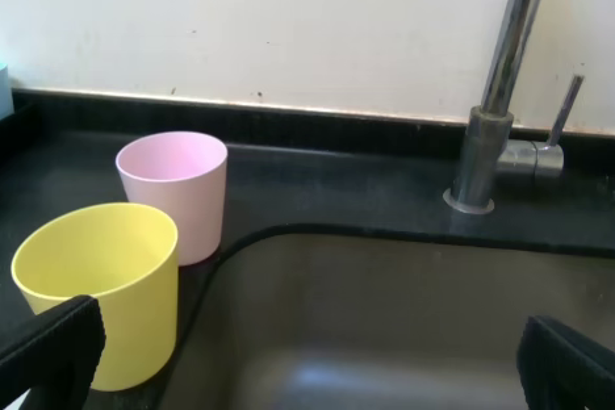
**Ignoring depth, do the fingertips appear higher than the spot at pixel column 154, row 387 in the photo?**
Yes.

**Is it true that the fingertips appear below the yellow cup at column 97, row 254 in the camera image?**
Yes.

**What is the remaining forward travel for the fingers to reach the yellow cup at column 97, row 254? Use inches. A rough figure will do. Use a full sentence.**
Looking down the gripper's axis, the fingertips are behind the yellow cup at column 97, row 254 by 5 in.

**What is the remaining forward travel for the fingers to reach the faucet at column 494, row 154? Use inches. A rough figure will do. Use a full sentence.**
Looking down the gripper's axis, the fingertips are behind the faucet at column 494, row 154 by 11 in.

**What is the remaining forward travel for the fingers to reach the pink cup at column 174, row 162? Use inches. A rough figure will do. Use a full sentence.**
Looking down the gripper's axis, the fingertips are behind the pink cup at column 174, row 162 by 9 in.

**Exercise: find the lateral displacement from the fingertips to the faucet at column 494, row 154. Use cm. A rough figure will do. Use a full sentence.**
The left/right displacement of the faucet at column 494, row 154 relative to the tool tip is 16 cm to the right.

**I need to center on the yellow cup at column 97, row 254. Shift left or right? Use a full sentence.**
The yellow cup at column 97, row 254 lies to the gripper's left.

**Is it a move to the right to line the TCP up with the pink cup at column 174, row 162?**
No

